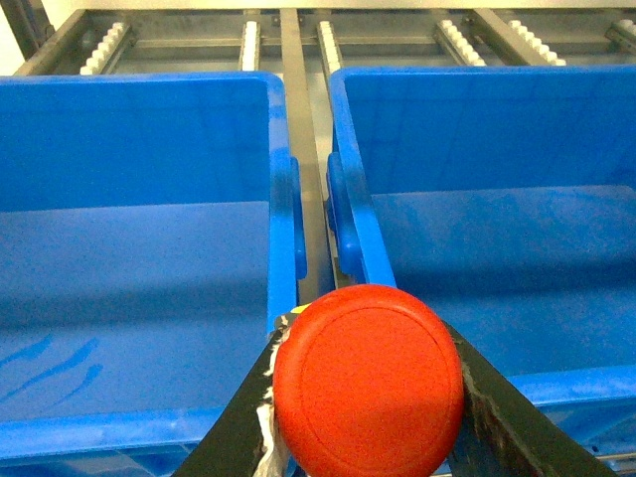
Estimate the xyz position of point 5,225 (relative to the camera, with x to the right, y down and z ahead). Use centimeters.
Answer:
(-36.0, -3.1, 44.6)

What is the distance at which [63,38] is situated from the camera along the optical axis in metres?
0.768

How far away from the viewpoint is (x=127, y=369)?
34.8cm

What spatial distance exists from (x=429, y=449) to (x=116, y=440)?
0.464ft

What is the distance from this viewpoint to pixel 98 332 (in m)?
0.370

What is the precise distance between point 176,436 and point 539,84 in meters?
0.438

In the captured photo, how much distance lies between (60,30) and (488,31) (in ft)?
2.879

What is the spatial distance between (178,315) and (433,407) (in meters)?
0.355

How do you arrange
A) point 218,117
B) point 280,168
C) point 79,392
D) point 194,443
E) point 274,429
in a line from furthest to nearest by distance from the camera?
point 218,117 > point 79,392 > point 280,168 > point 194,443 > point 274,429

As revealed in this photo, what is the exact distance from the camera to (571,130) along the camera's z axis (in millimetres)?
451

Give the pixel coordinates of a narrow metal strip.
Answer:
(309, 218)

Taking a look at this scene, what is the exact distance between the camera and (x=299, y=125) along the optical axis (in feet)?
1.867

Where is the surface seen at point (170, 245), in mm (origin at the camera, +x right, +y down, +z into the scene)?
(-171, -7, 435)

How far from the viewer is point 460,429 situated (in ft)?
0.250

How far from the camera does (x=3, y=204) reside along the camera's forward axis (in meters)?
0.449

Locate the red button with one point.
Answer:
(369, 383)

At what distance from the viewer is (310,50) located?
34.09 inches

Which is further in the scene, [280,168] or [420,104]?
[420,104]

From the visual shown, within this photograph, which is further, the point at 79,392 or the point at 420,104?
the point at 420,104
